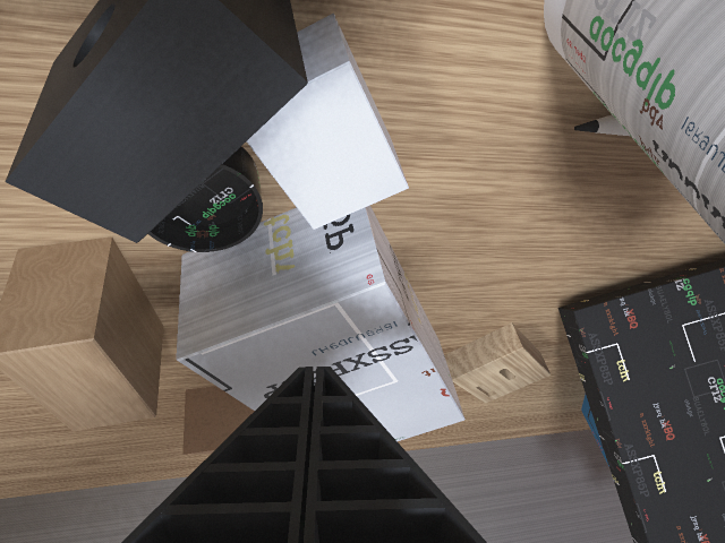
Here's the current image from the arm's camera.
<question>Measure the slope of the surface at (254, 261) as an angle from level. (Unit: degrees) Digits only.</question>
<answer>90</answer>
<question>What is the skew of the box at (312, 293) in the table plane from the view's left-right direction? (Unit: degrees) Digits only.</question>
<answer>70</answer>
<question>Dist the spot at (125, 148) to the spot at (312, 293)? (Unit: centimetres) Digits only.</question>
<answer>9</answer>
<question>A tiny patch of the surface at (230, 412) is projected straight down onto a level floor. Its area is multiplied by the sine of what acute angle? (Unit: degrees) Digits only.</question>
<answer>0</answer>
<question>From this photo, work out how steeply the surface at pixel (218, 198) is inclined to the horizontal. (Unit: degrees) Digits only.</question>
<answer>0</answer>
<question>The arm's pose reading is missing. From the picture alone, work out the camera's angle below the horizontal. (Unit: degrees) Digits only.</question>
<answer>38</answer>
